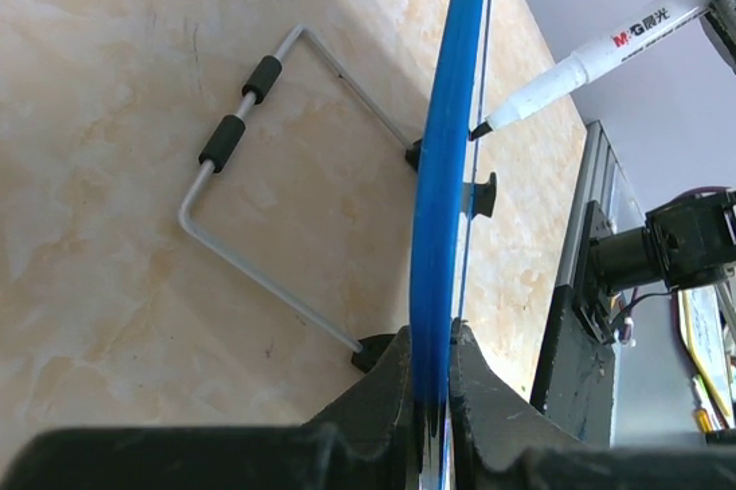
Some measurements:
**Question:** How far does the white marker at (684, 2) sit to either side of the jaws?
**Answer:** Something like 6.8 centimetres right.

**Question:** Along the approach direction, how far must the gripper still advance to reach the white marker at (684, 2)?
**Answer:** Around 6.6 centimetres forward.

